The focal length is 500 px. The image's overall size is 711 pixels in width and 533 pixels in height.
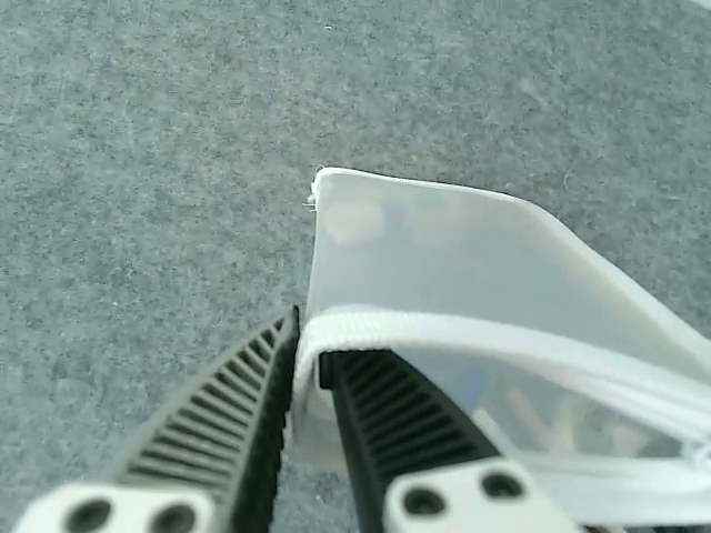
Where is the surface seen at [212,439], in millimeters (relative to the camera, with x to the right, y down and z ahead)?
(-25, 30, 88)

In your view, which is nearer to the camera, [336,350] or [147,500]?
[147,500]

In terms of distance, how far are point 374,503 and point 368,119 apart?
259 millimetres

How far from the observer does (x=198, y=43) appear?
300 millimetres

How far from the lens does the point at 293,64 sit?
305mm

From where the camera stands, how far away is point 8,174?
0.894 ft

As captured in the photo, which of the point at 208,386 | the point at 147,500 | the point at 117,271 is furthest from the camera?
the point at 117,271

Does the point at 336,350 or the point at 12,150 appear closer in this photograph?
the point at 336,350

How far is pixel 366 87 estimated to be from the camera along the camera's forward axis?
12.09 inches

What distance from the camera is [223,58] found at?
0.985 feet

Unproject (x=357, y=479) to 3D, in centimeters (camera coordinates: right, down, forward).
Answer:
(0.0, 3.7, 8.8)

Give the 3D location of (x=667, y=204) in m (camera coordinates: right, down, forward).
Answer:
(0.192, -0.040, 0.310)

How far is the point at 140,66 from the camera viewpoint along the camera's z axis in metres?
0.29

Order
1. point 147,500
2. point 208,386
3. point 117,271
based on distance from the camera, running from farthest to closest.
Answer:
1. point 117,271
2. point 208,386
3. point 147,500

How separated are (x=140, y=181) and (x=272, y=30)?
0.12 m

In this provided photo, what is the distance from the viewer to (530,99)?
31.6 cm

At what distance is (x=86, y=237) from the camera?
271mm

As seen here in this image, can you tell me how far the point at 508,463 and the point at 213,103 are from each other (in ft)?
0.89

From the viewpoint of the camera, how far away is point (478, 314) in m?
0.27

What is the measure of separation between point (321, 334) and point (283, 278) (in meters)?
0.17

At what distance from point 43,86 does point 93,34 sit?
42 millimetres

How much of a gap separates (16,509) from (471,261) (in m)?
0.26

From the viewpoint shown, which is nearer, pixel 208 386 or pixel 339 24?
pixel 208 386
